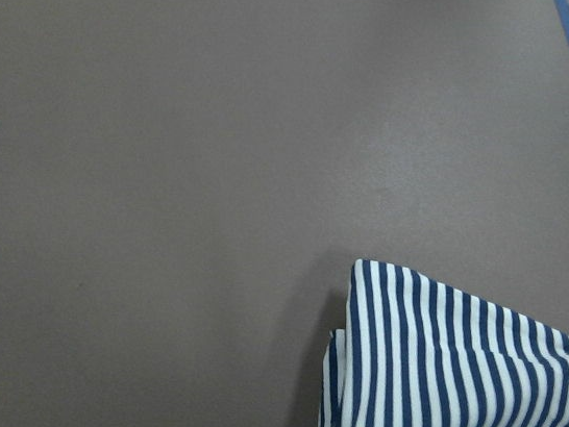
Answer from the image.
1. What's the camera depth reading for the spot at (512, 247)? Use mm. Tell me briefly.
Seen from the camera, the spot at (512, 247) lies at a depth of 226 mm.
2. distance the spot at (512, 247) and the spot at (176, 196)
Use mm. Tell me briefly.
The spot at (512, 247) and the spot at (176, 196) are 157 mm apart.
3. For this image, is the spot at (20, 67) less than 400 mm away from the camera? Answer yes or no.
yes
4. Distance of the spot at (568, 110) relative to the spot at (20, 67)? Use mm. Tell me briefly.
The distance from the spot at (20, 67) to the spot at (568, 110) is 279 mm.
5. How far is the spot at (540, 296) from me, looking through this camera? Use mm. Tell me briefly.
The camera is separated from the spot at (540, 296) by 219 mm.
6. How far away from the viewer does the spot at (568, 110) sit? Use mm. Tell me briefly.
The distance between the lens and the spot at (568, 110) is 265 mm.
